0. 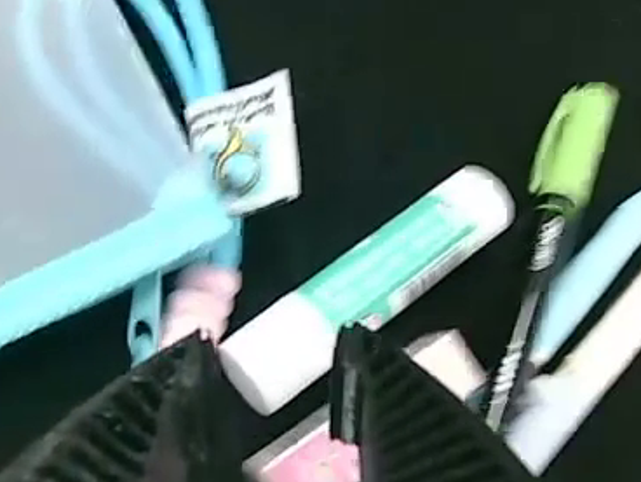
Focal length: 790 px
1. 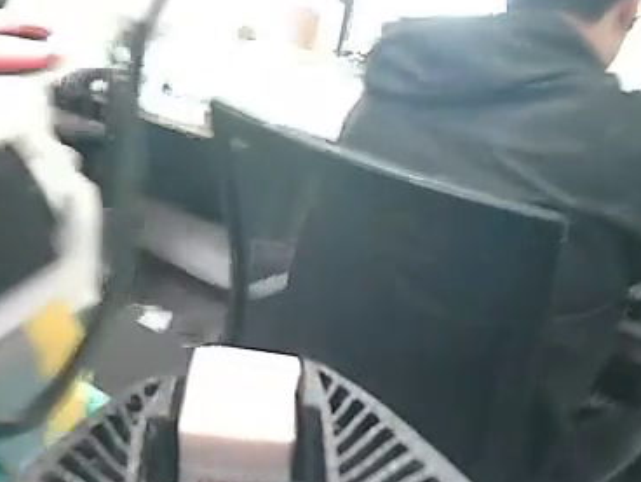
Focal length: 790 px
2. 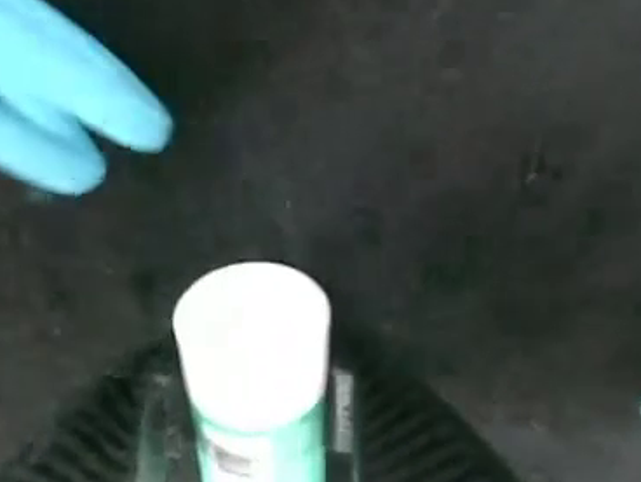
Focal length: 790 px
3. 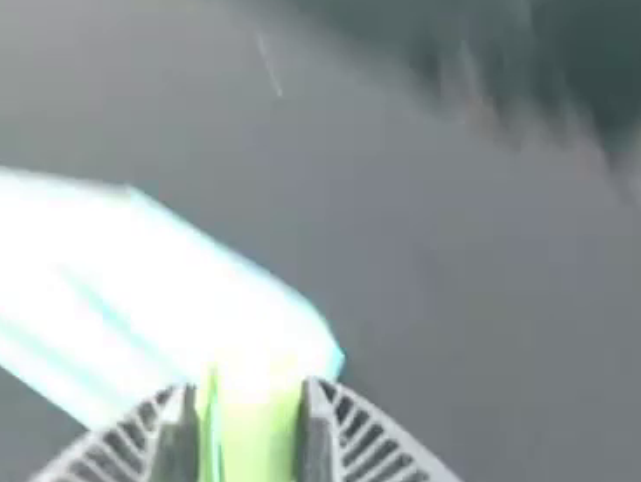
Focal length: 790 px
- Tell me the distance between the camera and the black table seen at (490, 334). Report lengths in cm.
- About 40.1 centimetres.
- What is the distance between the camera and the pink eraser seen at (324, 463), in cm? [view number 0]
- About 17.7 centimetres.
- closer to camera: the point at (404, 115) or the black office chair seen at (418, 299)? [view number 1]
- The black office chair seen at (418, 299).
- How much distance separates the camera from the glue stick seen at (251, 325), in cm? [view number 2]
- About 11.3 centimetres.
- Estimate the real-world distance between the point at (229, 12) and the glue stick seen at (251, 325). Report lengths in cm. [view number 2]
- About 4.3 centimetres.
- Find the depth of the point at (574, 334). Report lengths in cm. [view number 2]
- About 11.9 centimetres.
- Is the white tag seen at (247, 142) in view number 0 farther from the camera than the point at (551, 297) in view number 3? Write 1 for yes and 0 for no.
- 0
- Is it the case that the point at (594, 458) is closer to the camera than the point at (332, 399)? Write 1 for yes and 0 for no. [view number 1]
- 0
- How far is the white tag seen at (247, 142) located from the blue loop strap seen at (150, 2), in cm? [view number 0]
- About 5.0 centimetres.
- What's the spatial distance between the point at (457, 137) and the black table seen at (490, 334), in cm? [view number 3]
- About 14.3 centimetres.
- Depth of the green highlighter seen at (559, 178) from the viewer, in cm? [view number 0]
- About 22.1 centimetres.
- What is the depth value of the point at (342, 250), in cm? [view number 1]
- About 78.1 centimetres.
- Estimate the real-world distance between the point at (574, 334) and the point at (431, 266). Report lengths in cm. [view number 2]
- About 2.5 centimetres.
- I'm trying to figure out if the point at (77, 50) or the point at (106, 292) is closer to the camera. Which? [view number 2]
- The point at (77, 50).
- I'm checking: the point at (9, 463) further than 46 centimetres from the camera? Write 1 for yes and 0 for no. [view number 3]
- 0
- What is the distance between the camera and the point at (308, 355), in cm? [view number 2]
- About 11.4 centimetres.
